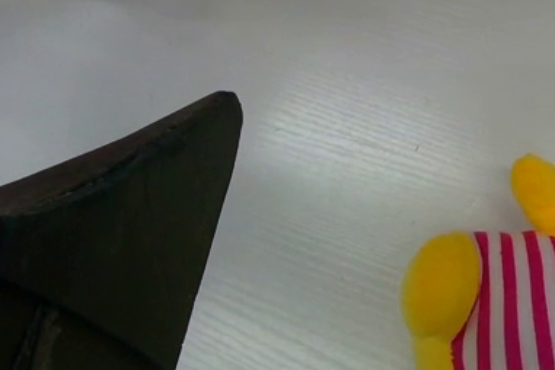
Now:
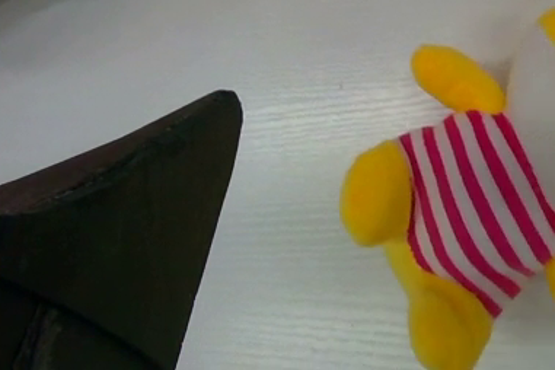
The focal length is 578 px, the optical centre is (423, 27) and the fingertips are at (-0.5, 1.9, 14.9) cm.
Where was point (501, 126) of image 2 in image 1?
out of view
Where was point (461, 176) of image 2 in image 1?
[531, 304]
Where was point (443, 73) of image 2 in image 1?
[542, 191]
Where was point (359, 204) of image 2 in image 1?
[424, 290]
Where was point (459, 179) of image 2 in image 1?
[529, 307]
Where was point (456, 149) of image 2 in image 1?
[533, 272]
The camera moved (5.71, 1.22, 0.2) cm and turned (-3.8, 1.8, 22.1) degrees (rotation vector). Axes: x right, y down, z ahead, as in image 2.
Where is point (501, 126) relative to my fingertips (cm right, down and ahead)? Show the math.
Same point in image 1: out of view, so can't triangulate
Depth ~ 24.6 cm
Right of the camera = (x - centre x) * depth / focal length = (501 - 423) * 24.6 / 578 = 3.3 cm
Down from the camera = (y - centre y) * depth / focal length = (126 - 27) * 24.6 / 578 = 4.2 cm
Offset = (right, down, depth) - fingertips = (3.3, 4.2, 24.6) - (-0.5, 1.9, 14.9) = (3.8, 2.3, 9.7) cm
Would closing now pinch that exact spot? no
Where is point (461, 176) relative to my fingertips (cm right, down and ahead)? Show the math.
Same point in image 1: (531, 304)
Lens distortion: small
With the camera's turn undone = (531, 304) rotated by (3.8, -1.8, -22.1) degrees = (596, 202)
Disparity in x = 596 - 461 = 135 px
Pixels from centre = 596 - 423 = 173 px
Depth = (focal length * move right - pixels from centre * move ahead) / disparity = (578 * 5.71 - 173 * 0.2) / 135 = (3300.38 - 34.6) / 135 = 3265.78 / 135 = 24.2 cm
Right of the camera = (x - centre x) * depth / focal length = (461 - 423) * 24.2 / 578 = 1.6 cm
Down from the camera = (y - centre y) * depth / focal length = (176 - 27) * 24.2 / 578 = 6.2 cm
Offset = (right, down, depth) - fingertips = (1.6, 6.2, 24.2) - (-0.5, 1.9, 14.9) = (2.1, 4.3, 9.3) cm
Would closing now pinch that exact spot? no
